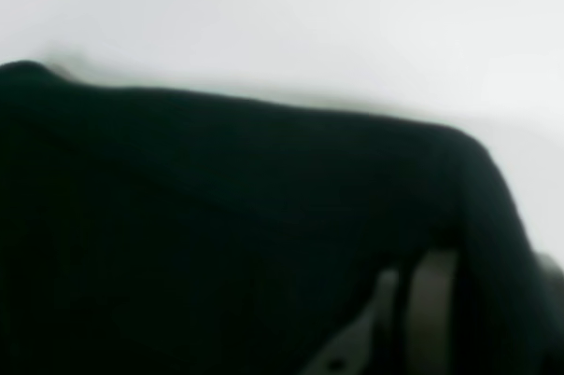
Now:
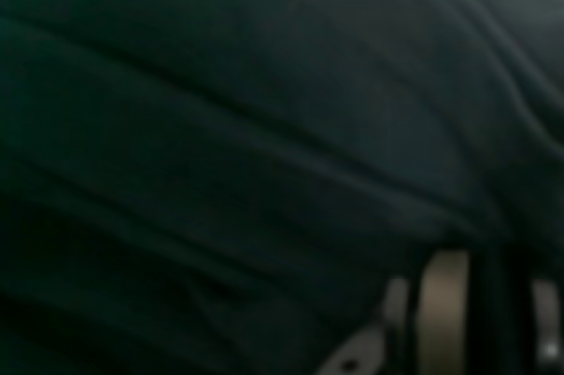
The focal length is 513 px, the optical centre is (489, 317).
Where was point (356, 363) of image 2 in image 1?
on the gripper
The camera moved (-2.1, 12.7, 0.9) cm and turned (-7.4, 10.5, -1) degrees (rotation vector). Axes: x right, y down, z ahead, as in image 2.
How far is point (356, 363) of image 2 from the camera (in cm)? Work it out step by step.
Same point in image 1: it moves with the camera, so can't triangulate
Depth: about 8.6 cm
